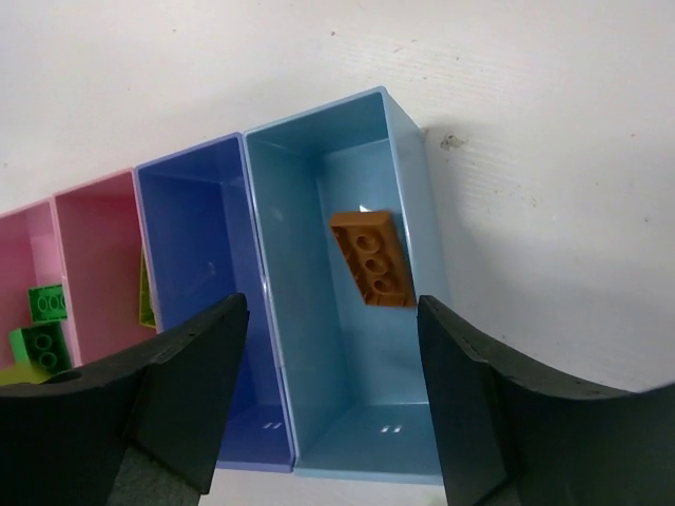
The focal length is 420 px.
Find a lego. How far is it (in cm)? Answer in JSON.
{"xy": [366, 237], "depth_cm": 20.6}
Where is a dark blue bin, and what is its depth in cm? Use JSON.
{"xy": [193, 200], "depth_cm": 26.1}
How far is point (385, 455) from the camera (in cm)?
19.0
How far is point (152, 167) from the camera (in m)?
0.225
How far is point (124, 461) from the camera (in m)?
0.069
